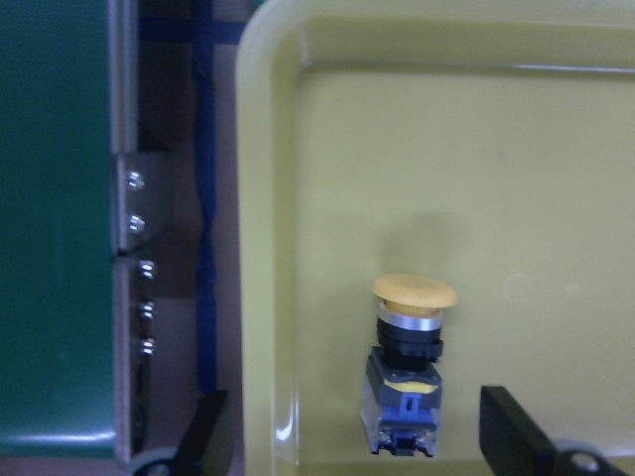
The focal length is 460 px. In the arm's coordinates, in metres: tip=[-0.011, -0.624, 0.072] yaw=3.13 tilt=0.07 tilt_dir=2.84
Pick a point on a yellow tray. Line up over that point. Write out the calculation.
Yellow tray: at (448, 141)
Where the gripper would land: (332, 335)
Offset right in the image: about 0.058 m
Offset up in the image: about 0.097 m
Image right, in the arm's axes = (cos(yaw), sin(yaw)) = (cos(3.13), sin(3.13)) = (-1.000, 0.012)
Image up, in the arm's axes = (-sin(yaw), cos(yaw)) = (-0.012, -1.000)
Move = offset right * image right + offset up * image up = 0.058 * (-1.000, 0.012) + 0.097 * (-0.012, -1.000) = (-0.059, -0.096) m
New position = tip + move = (-0.011, -0.624) + (-0.059, -0.096) = (-0.070, -0.720) m
Distance to move = sqrt((-0.059)^2 + (-0.096)^2) = 0.113 m
Already lined up (within 0.02 m)? 0.113 >= 0.02, so no
